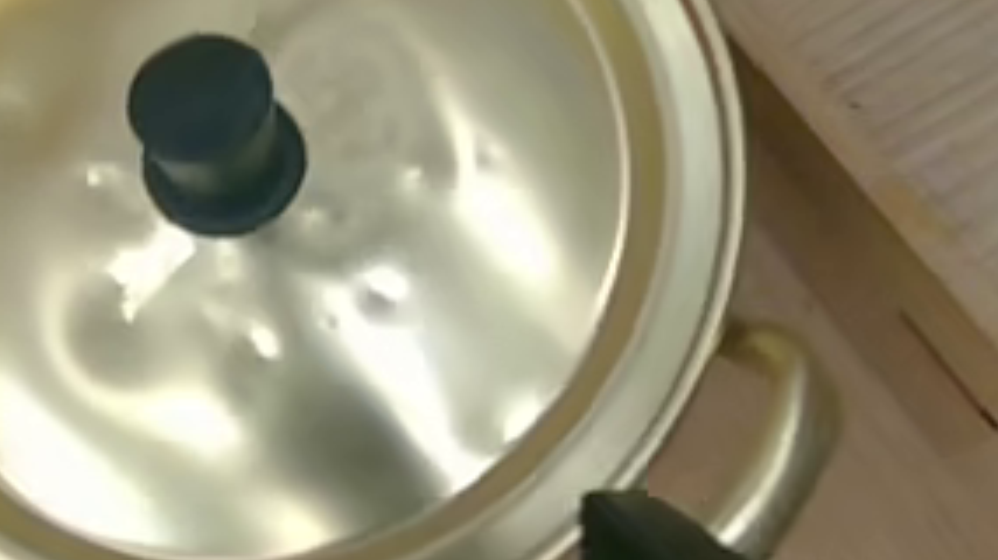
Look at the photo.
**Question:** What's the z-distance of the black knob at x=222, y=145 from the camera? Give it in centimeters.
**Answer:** Approximately 20.8cm.

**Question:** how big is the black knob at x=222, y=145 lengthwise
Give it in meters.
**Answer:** Approximately 0.033m.

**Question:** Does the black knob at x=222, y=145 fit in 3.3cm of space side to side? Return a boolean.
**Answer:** True

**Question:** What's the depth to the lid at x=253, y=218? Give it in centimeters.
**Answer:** Approximately 22.5cm.

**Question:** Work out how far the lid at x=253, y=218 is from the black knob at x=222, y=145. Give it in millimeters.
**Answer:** Approximately 21mm.

